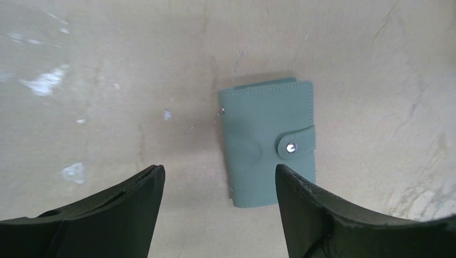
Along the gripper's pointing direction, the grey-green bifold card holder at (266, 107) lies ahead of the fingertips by 2 inches.
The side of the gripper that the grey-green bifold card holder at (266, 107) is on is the right.
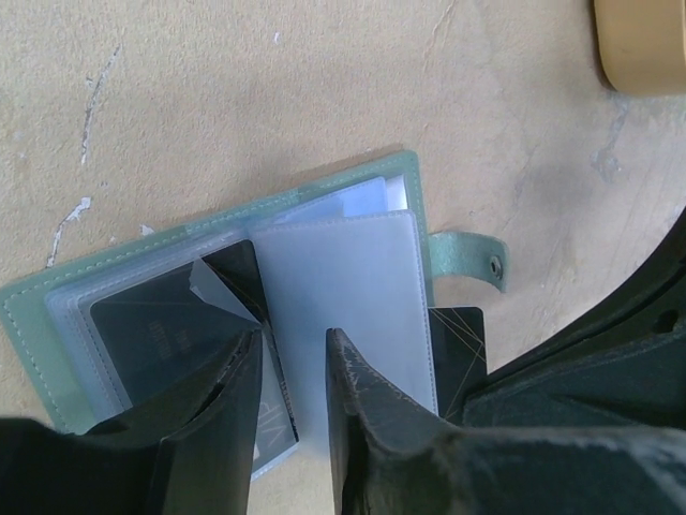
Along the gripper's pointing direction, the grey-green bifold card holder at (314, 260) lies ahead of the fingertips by 1 inch.
